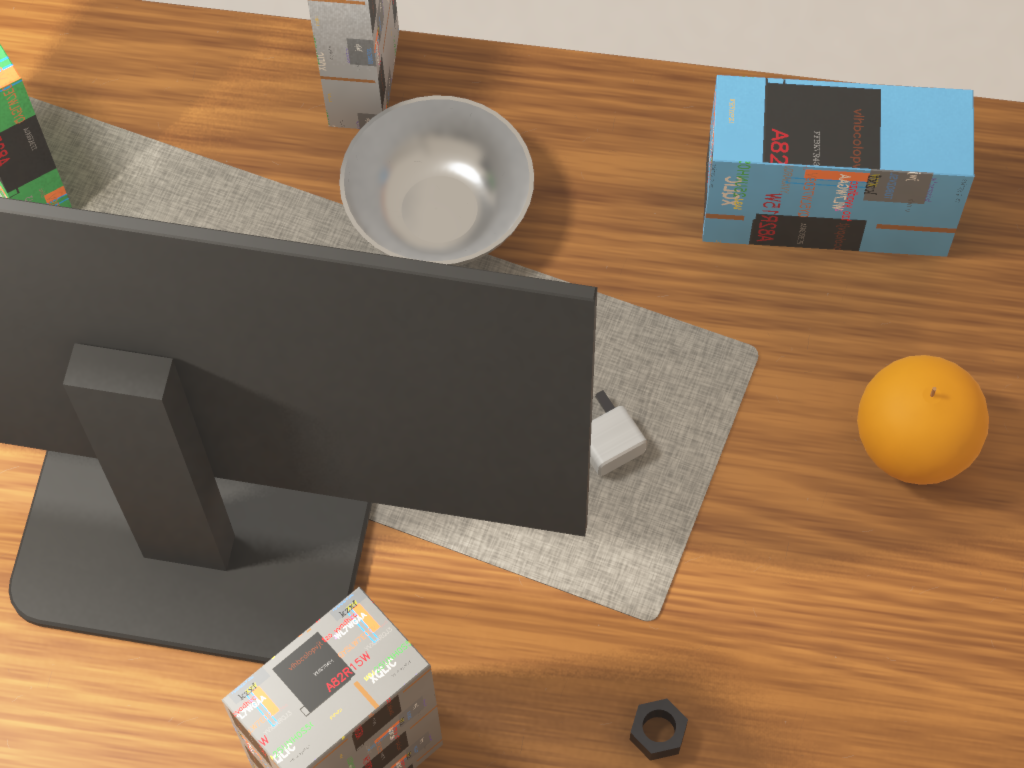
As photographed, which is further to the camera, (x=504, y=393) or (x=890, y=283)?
(x=890, y=283)

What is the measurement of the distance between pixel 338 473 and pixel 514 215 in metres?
0.285

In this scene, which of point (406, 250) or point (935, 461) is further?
point (406, 250)

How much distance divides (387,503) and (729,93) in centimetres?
36.2

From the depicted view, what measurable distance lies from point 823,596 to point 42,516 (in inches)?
20.12

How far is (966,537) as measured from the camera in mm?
1483

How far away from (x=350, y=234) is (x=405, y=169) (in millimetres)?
61

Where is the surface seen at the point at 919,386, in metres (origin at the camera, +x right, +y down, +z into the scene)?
(0.259, 0.002, 1.445)

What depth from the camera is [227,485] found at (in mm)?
1493

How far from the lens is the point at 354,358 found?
1.194 m

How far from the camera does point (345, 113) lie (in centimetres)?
160.0

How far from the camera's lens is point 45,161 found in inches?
59.75

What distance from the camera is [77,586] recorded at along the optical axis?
1466 millimetres

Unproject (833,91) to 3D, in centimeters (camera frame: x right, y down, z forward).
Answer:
(21.2, -19.2, 149.5)

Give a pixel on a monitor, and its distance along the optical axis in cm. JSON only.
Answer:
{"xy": [267, 406], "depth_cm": 127.5}

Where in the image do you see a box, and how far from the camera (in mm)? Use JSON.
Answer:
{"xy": [838, 165], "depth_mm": 1472}

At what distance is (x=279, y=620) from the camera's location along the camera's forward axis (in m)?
1.454

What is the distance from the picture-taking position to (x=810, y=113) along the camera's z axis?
1488mm

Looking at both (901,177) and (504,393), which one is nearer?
(504,393)
